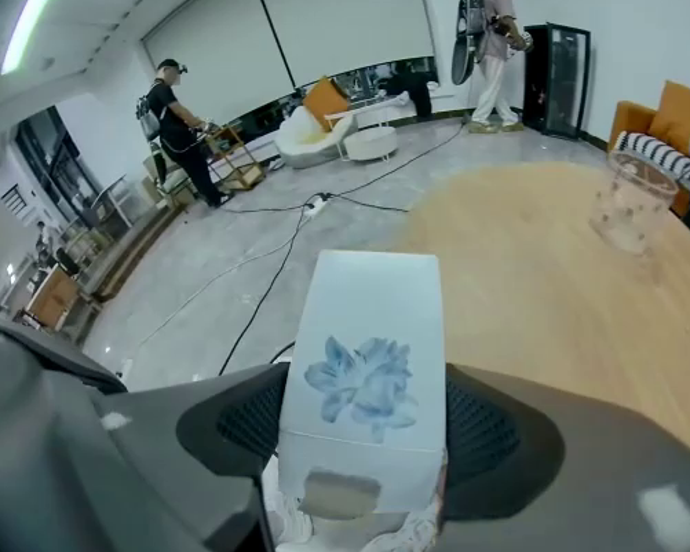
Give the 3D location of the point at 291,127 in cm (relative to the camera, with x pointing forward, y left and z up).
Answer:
(199.1, 62.9, 164.0)

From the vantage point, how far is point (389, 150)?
147.7 centimetres

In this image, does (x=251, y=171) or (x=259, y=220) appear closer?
(x=259, y=220)

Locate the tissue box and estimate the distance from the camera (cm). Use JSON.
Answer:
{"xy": [367, 386], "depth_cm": 7.6}

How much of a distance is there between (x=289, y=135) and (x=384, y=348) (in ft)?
8.324

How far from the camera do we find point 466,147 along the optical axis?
1.314 metres

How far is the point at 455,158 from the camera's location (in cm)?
123.7

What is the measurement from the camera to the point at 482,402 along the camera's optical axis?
5.3 cm

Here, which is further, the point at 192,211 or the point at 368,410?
the point at 192,211

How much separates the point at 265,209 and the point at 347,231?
2.916ft

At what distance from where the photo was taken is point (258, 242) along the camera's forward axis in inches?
49.90

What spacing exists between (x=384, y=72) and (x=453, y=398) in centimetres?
308.4

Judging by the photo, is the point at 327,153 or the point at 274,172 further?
the point at 274,172

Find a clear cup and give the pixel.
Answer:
(632, 203)

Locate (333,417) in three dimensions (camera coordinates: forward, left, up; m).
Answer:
(0.072, 0.005, -0.054)

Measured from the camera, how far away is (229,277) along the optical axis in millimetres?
1129

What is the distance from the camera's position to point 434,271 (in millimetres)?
95

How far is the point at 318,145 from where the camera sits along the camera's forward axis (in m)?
1.838

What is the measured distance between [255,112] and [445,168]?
262.3 centimetres
